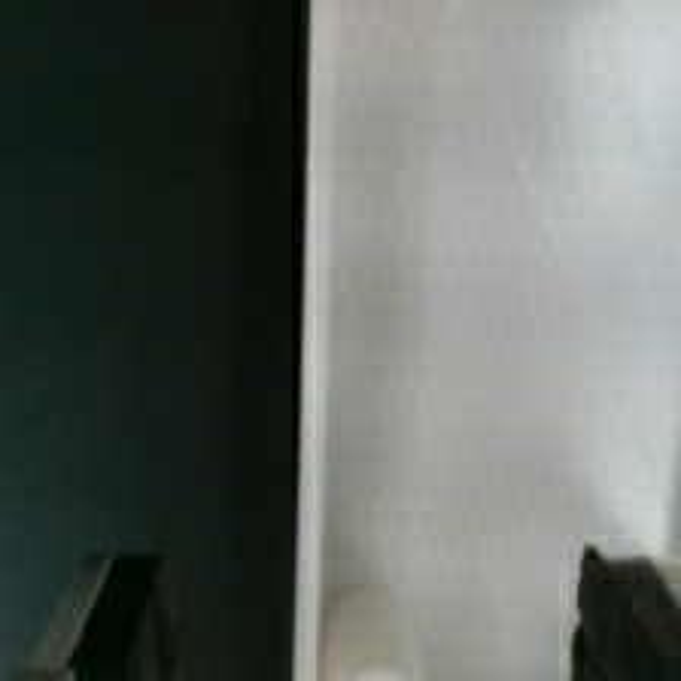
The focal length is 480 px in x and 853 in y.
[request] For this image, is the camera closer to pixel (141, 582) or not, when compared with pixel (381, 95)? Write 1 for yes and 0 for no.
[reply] 1
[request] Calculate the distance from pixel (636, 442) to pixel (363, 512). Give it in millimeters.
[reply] Close to 96 mm.
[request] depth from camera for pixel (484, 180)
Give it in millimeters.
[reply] Around 152 mm.
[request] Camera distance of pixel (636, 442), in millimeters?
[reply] The camera is 167 mm from pixel (636, 442).
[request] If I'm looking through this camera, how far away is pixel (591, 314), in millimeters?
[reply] Pixel (591, 314) sits about 160 mm away.
